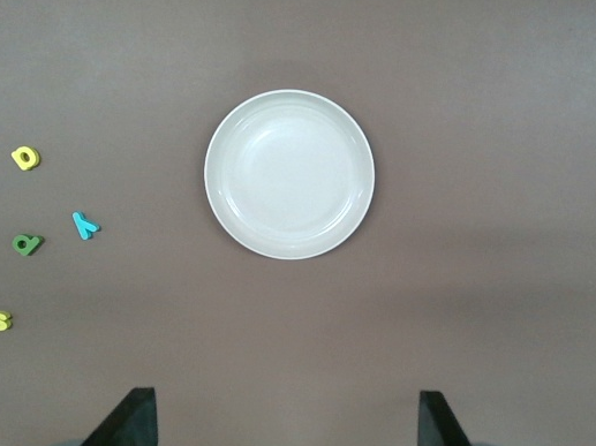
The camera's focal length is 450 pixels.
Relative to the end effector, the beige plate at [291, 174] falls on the left.
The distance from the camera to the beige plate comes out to 0.54m.
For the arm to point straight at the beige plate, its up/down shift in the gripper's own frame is 0.09m up.
